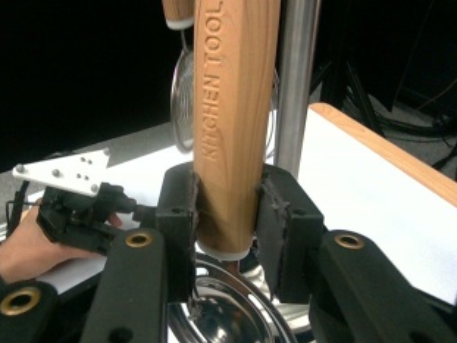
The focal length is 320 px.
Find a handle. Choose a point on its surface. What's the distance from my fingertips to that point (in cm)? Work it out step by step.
Where the fingertips would meet: at (218, 194), depth ≈ 11.2 cm
Handle: at (235, 24), depth ≈ 7.7 cm
Forward = object depth - fingertip depth = 7.7 - 11.2 = -3.5 cm
Right of the fingertips ≈ 0.1 cm
Down from the fingertips ≈ -4.3 cm
Straight-line distance = √(forward² + right² + down²) = √((-3.5)² + 0.1² + (-4.3)²) = 5.5 cm
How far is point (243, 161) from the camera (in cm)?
9.0
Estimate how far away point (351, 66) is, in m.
1.38
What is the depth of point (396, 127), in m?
1.47
